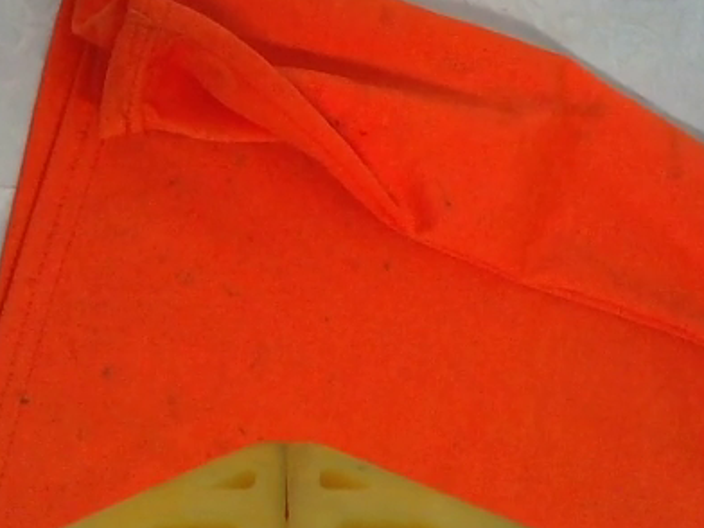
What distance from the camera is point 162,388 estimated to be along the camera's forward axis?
0.788ft

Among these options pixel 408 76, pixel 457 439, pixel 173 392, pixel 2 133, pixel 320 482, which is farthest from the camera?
pixel 457 439

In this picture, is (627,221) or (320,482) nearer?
(320,482)

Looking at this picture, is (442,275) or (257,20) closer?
(257,20)

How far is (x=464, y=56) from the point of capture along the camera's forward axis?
0.28m

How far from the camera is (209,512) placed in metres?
0.07

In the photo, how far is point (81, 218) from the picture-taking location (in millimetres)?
225

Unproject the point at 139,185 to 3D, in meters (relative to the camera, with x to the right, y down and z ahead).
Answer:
(-0.073, -0.027, 0.234)

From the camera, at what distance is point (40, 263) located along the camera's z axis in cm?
21.9

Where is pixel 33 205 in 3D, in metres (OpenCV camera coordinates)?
(-0.103, -0.019, 0.218)

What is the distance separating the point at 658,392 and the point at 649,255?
0.218 ft

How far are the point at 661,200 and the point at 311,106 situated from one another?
0.659ft

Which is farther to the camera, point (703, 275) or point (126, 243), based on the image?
point (703, 275)

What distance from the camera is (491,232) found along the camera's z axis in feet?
0.98

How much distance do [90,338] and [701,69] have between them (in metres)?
0.33

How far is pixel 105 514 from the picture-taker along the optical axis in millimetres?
71

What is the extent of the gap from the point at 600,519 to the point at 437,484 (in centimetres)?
9.5

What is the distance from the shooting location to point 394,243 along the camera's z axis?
28.4 cm

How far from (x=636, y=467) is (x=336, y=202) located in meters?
0.20

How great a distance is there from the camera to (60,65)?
220 mm

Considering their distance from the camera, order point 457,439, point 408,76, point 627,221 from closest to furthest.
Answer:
point 408,76, point 457,439, point 627,221

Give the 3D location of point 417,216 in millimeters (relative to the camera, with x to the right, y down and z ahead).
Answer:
(25, -19, 279)

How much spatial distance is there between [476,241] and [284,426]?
4.23 inches
